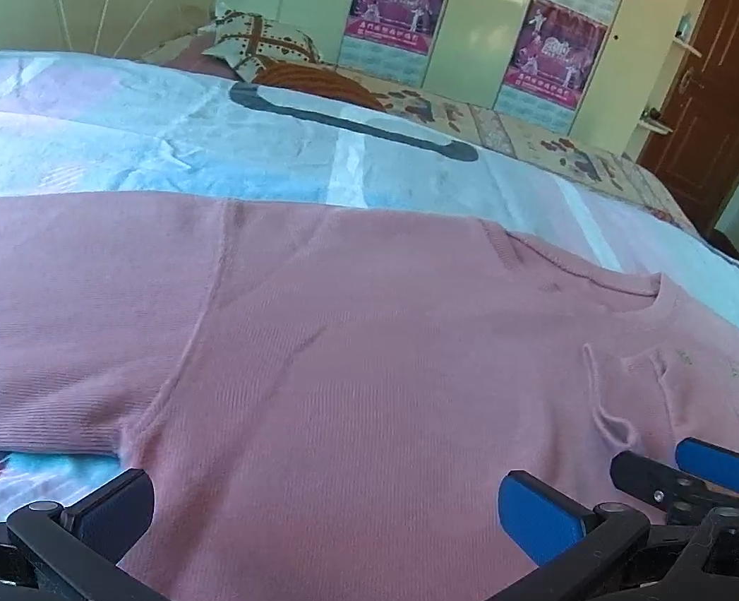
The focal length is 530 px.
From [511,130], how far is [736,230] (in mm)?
2381

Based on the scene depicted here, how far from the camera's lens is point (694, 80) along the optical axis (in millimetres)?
2489

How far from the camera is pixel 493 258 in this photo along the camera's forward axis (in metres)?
0.330

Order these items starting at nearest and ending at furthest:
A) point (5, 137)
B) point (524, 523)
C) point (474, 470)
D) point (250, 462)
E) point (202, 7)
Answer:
point (524, 523), point (250, 462), point (474, 470), point (5, 137), point (202, 7)

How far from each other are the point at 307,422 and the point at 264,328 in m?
0.053

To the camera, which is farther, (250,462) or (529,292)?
(529,292)

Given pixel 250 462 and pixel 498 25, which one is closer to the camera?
pixel 250 462

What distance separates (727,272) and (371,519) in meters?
0.514

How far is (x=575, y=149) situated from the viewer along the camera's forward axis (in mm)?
1768

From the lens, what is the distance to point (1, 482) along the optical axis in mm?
142

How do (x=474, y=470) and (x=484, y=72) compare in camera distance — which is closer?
(x=474, y=470)

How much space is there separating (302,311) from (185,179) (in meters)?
0.139

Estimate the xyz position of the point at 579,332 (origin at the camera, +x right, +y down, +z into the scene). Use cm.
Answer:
(12.6, 1.7, 30.0)

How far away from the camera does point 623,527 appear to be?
8.3 centimetres

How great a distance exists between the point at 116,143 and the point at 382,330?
0.784 feet

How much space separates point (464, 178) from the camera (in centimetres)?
43.9

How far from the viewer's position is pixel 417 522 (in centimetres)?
17.7

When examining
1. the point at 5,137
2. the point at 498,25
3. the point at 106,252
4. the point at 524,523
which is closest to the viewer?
the point at 524,523

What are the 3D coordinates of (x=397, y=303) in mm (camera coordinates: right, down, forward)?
(14, 1, 270)

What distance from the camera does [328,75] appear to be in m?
1.266

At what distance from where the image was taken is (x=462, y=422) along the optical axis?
221 mm

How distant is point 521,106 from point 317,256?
232.0cm

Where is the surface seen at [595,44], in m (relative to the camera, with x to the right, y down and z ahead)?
(1.053, -1.194, 2.081)
